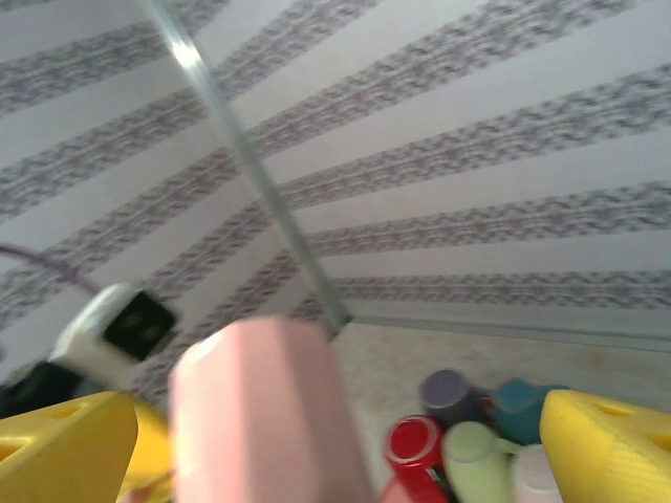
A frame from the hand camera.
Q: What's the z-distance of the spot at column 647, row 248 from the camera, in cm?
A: 54.5cm
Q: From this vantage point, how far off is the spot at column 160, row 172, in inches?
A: 31.4in
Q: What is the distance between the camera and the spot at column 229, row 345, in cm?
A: 18.4cm
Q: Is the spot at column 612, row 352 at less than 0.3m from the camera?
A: no
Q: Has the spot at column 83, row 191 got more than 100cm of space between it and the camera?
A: no
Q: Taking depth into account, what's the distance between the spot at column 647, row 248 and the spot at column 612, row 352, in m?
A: 0.162m
